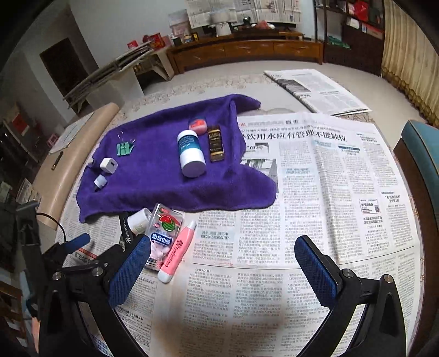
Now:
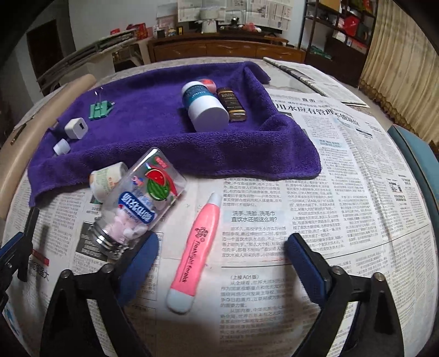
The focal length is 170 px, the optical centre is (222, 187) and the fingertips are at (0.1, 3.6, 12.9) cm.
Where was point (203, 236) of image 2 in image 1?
[180, 245]
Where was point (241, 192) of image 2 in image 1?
[209, 218]
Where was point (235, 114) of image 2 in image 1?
[215, 156]
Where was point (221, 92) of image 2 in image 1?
[209, 132]
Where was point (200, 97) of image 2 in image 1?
[185, 151]
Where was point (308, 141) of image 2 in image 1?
[262, 179]
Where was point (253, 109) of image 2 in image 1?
[230, 149]
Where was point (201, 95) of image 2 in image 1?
[186, 148]
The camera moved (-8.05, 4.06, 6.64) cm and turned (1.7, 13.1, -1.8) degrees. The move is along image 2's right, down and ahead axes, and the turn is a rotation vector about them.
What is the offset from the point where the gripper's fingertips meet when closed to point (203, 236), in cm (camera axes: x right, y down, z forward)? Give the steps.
Same point in image 1: (180, 245)
Lens distortion: too large to triangulate
Depth by eye ≈ 10.4 cm
Right of the camera = (x - centre x) · depth / focal length = (203 - 222) · 10.4 / 170 = -1.2 cm
Down from the camera = (y - centre y) · depth / focal length = (236 - 187) · 10.4 / 170 = 3.0 cm
Offset = (right, down, depth) - fingertips = (-1.2, 3.0, 10.4) - (0.1, 3.6, 12.9) = (-1.3, -0.6, -2.5) cm
Is that point where the fingertips would close? maybe
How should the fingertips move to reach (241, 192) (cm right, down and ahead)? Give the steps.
Same point in image 1: (209, 218)
Lens distortion: small
Corrected for the turn = (209, 218) rotated by (-1.7, -13.1, 1.8) degrees = (167, 224)
Disparity in x = 167 - 241 = -74 px
Pixels from centre = 167 - 222 = -55 px
Depth = (focal length · move right - pixels from centre · move ahead) / disparity = (170 · (-8.05) - (-55) · 6.64) / (-74) = (-1368.5 - (-365.2)) / (-74) = -1003.3 / (-74) = 13.6 cm
Right of the camera = (x - centre x) · depth / focal length = (241 - 222) · 13.6 / 170 = 1.5 cm
Down from the camera = (y - centre y) · depth / focal length = (192 - 187) · 13.6 / 170 = 0.4 cm
Offset = (right, down, depth) - fingertips = (1.5, 0.4, 13.6) - (0.1, 3.6, 12.9) = (1.4, -3.2, 0.7) cm
Is that point where the fingertips would close? no
